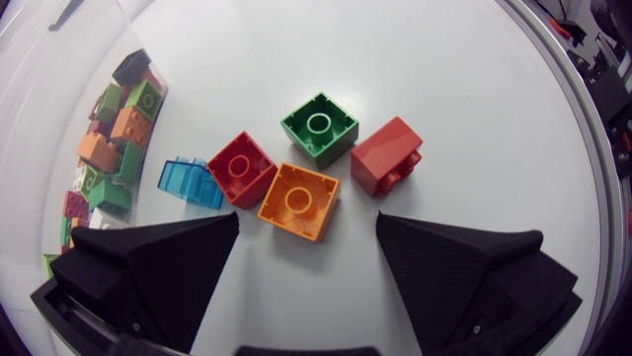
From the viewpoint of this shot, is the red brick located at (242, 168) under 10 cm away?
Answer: no
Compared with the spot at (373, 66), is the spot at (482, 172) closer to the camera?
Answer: yes
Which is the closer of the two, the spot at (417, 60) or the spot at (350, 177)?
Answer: the spot at (350, 177)
